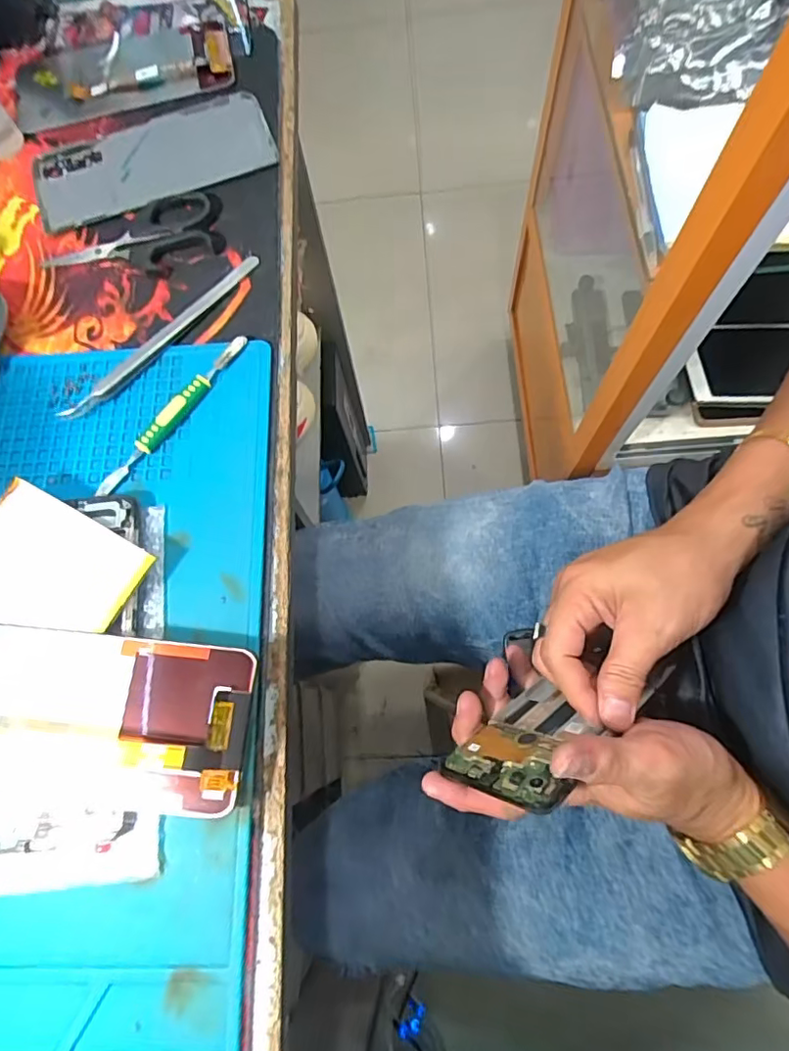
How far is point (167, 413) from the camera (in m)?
0.306
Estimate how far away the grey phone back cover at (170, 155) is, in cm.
37.8
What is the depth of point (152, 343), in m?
0.326
